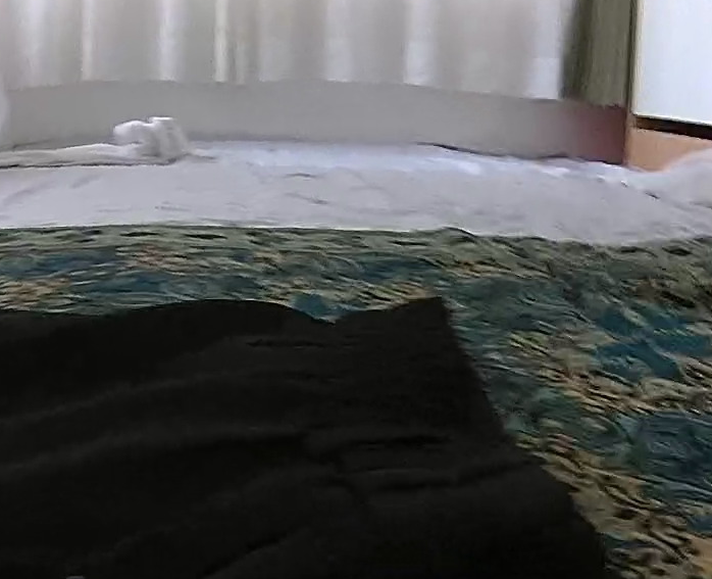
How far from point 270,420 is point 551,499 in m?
0.089

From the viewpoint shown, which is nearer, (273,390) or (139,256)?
(273,390)

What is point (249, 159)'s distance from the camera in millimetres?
1324

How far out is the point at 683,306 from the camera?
0.488 metres

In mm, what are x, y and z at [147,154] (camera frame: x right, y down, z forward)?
(-363, -245, 1306)

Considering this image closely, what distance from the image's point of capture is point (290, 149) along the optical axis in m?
1.571

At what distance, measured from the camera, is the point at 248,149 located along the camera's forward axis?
153.8cm

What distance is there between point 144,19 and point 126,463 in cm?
167.0

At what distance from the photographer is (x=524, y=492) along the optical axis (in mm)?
167

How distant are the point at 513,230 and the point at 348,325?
0.494 meters

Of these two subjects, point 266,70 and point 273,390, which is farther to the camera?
point 266,70

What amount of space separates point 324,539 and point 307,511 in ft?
0.036

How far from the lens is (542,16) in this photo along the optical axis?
1.799 m

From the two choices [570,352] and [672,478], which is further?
[570,352]

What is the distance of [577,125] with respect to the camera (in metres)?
1.853

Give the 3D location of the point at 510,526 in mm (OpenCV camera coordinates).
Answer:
(34, 51, 160)

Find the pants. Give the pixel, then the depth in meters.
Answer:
(124, 460), 0.194 meters

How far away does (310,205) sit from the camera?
0.829 meters
